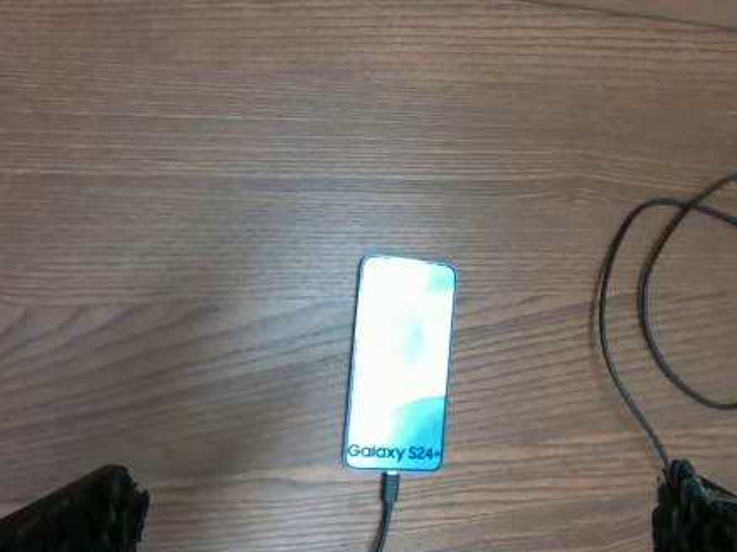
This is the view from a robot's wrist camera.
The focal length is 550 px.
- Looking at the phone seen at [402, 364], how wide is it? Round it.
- 7 cm.
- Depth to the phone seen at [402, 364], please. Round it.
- 41 cm.
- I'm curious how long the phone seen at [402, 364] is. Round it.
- 16 cm.
